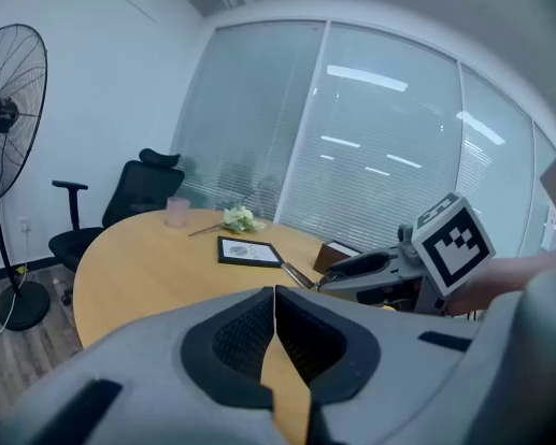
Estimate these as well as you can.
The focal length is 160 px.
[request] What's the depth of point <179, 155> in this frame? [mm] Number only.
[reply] 1077
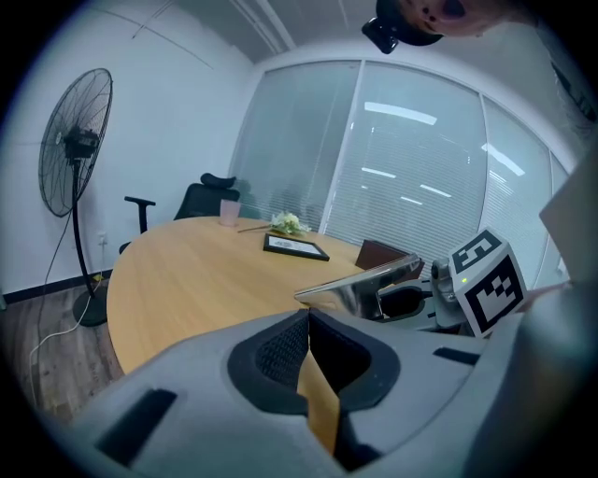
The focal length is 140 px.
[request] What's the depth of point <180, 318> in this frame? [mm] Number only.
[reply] 111
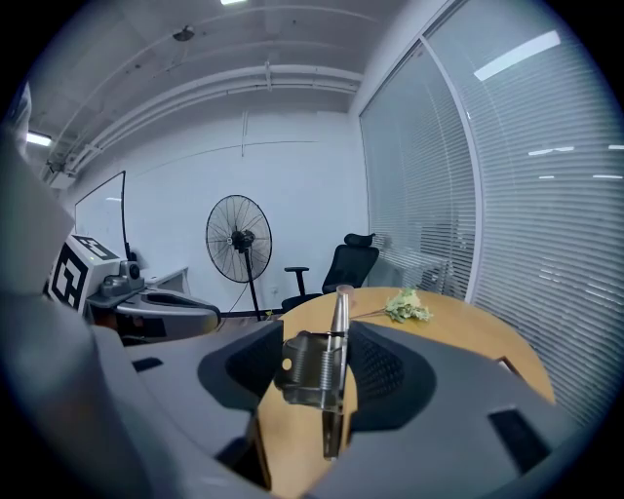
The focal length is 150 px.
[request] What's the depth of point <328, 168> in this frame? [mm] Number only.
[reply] 1578
